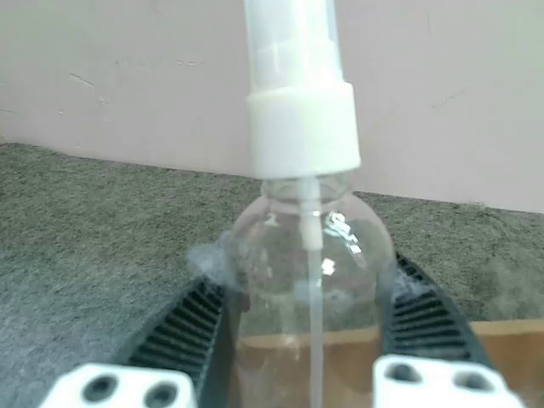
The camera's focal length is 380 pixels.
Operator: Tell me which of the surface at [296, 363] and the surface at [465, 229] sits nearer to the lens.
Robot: the surface at [296, 363]
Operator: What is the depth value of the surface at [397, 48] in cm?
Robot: 22.9 cm
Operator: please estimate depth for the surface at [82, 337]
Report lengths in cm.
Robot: 20.0 cm
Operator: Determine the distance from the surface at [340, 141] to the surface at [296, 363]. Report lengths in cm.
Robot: 5.9 cm
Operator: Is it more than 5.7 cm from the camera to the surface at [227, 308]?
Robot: yes
